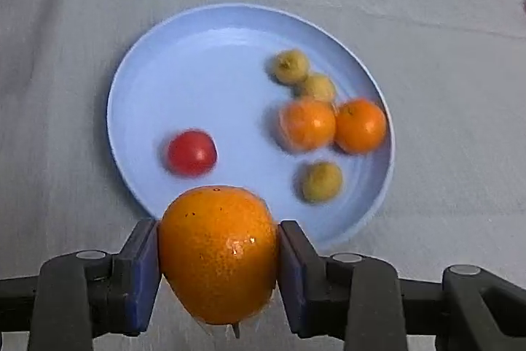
deeper object, the red tomato at (191, 152) vs the orange mandarin at (218, 255) = the red tomato
width across the red tomato at (191, 152) = 0.031 meters
Euclidean distance the red tomato at (191, 152) to the blue plate at (157, 51) = 0.085 meters
depth to the blue plate at (157, 51) = 0.379 meters
